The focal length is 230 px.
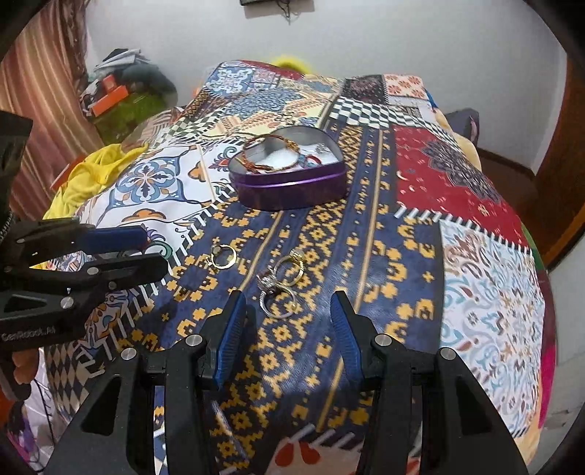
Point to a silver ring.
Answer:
(277, 301)

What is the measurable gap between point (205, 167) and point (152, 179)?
64mm

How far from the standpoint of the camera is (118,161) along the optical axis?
45.0 centimetres

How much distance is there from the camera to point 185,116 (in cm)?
45.4

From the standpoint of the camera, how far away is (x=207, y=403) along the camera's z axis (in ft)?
0.289

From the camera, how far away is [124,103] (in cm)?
102.4

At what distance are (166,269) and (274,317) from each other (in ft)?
0.242

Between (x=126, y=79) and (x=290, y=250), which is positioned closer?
(x=290, y=250)

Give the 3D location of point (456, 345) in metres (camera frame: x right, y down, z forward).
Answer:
(0.094, 0.057, 0.087)

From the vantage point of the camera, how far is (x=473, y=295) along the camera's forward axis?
100 millimetres

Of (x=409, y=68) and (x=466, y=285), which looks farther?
(x=409, y=68)

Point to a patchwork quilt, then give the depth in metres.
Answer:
(420, 255), 0.125 metres

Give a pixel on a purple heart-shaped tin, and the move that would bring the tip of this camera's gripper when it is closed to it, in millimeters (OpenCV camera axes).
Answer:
(288, 182), offset (1, -80, 32)

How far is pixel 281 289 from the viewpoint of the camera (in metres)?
0.136

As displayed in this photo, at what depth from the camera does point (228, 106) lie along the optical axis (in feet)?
1.062

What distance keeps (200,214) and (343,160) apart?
0.128 meters

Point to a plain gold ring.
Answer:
(224, 256)

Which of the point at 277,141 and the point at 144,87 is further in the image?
the point at 144,87

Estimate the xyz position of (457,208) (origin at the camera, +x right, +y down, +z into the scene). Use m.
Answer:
(0.143, -0.028, 0.146)

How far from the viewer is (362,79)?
55.6cm

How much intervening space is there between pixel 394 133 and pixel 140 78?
1724 mm
